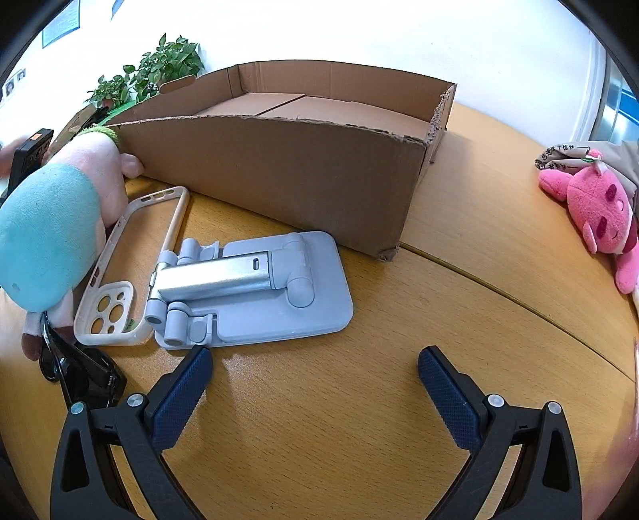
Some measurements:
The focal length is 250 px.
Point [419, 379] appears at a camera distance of 10 cm.
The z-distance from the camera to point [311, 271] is 12 cm.
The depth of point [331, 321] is 11 cm.
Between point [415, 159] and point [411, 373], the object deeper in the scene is point [411, 373].
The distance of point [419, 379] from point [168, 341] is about 12 cm.
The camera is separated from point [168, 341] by 10 cm.
